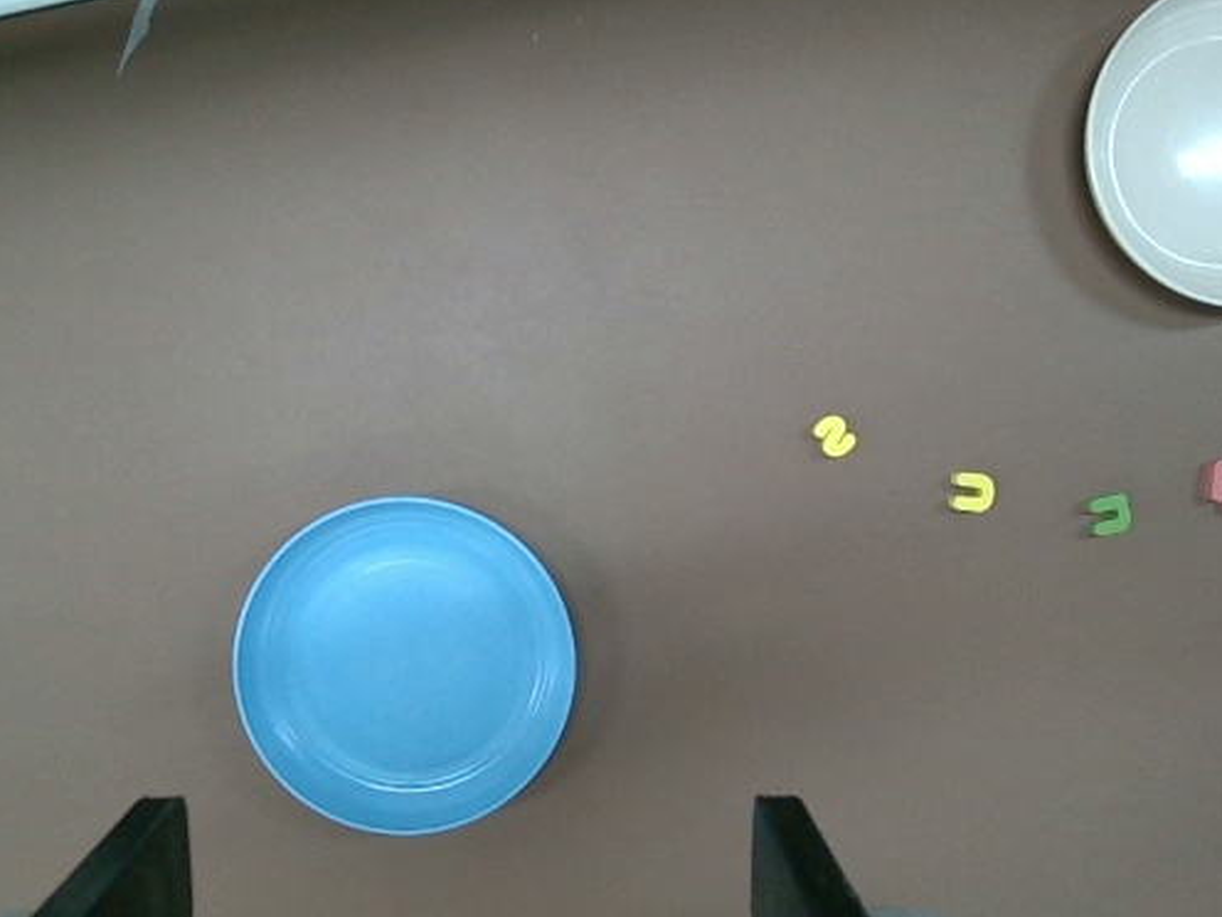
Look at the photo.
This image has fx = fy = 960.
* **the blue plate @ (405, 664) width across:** 19.8 cm
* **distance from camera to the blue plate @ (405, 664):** 56.8 cm
